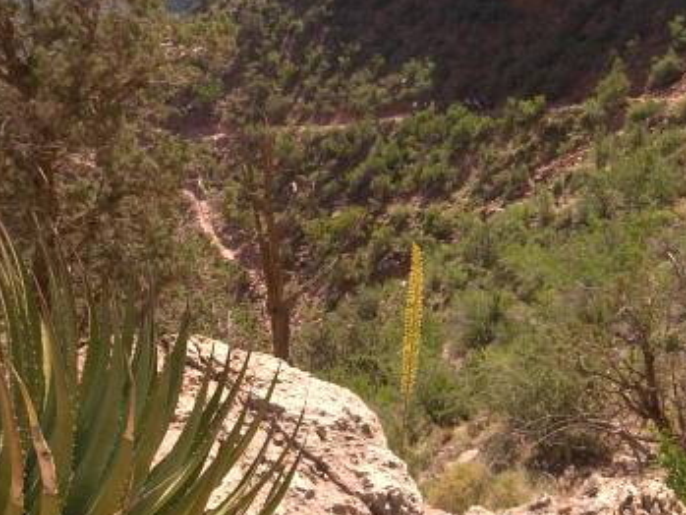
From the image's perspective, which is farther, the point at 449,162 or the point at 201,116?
the point at 201,116

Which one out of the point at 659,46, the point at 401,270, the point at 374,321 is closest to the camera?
the point at 374,321

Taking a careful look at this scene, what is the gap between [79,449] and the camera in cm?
219

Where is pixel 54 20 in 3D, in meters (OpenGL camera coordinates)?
(-2.25, 1.84, -6.23)

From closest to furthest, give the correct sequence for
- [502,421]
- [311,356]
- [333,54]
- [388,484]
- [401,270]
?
[388,484] → [502,421] → [311,356] → [401,270] → [333,54]

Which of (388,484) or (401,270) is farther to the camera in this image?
(401,270)

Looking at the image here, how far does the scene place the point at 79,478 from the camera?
6.68ft

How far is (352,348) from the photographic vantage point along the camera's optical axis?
13731 mm

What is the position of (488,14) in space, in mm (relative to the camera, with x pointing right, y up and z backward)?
(6465, 10786, -35859)

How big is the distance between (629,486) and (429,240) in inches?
734

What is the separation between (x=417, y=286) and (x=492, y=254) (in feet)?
44.5

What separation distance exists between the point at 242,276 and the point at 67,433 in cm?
915

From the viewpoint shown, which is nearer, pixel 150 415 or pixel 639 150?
pixel 150 415

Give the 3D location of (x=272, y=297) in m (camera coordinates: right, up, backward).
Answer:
(-0.89, -0.51, -10.06)

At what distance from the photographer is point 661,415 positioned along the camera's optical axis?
567cm

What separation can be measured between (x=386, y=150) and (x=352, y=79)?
748cm

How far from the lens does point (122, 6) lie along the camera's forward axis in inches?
252

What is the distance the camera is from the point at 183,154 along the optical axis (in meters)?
6.98

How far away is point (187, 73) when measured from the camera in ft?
23.1

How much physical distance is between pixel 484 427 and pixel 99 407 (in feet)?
22.2

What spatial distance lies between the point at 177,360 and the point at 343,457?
1211mm

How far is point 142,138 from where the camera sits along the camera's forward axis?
7096 millimetres

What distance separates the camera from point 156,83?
22.3 ft
